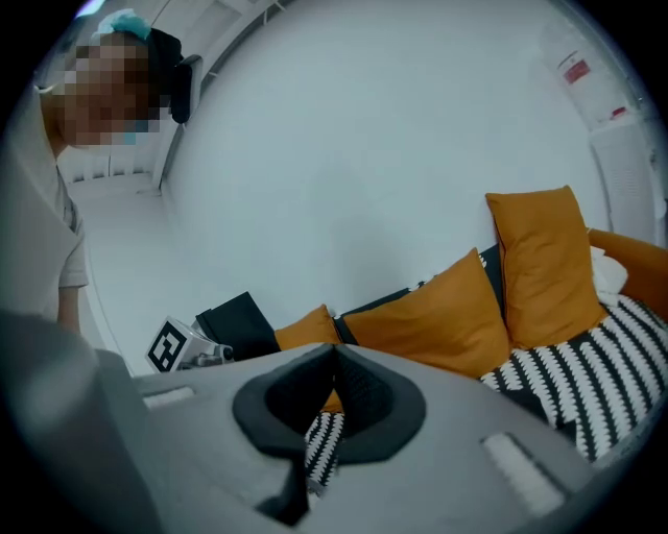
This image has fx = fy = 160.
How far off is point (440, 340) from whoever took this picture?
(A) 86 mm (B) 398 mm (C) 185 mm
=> (B) 398 mm
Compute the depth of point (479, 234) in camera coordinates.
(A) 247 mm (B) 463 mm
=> (B) 463 mm
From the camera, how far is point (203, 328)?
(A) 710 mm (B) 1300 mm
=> (A) 710 mm
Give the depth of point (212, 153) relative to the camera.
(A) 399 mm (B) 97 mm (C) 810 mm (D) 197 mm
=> (C) 810 mm
